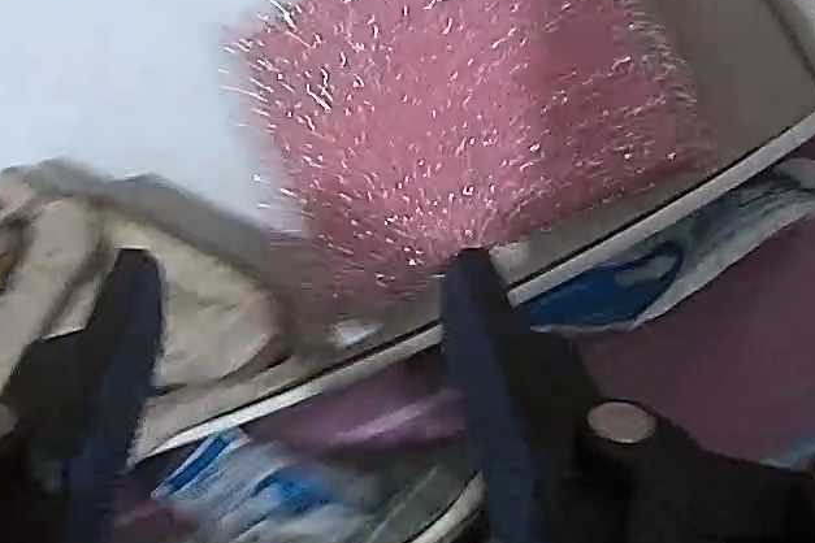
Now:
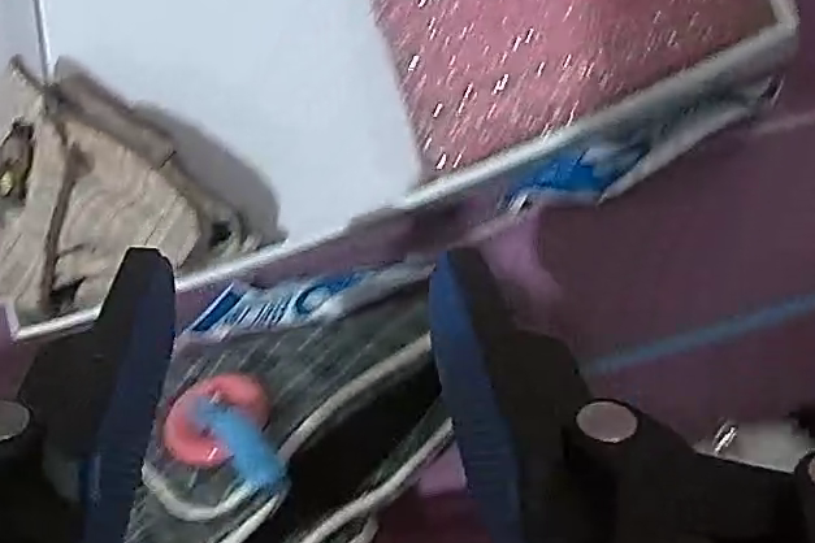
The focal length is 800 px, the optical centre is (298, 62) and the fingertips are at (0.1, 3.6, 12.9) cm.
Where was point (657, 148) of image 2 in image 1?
[696, 255]
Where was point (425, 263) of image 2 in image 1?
[436, 409]
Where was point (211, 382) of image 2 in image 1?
out of view
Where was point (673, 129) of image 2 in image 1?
[711, 227]
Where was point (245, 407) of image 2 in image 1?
out of view
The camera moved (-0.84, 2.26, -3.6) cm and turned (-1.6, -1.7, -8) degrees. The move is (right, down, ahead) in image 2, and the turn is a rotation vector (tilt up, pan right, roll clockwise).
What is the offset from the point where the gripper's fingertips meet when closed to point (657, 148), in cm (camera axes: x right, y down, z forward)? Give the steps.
In image 1: (696, 255)
Lens distortion: too large to triangulate
Depth ≈ 16.3 cm
Right of the camera ≈ 7.9 cm
Down from the camera ≈ 1.9 cm
From the fingertips = (right, down, depth) - fingertips = (7.9, 1.9, 16.3) - (0.1, 3.6, 12.9) = (7.8, -1.7, 3.4) cm
Between the fingers? no
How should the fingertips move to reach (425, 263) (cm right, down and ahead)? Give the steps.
In image 1: (436, 409)
Lens distortion: too large to triangulate
Depth ≈ 19.4 cm
Right of the camera ≈ 3.2 cm
Down from the camera ≈ 5.0 cm
From the fingertips = (right, down, depth) - fingertips = (3.2, 5.0, 19.4) - (0.1, 3.6, 12.9) = (3.1, 1.4, 6.5) cm
Between the fingers? no
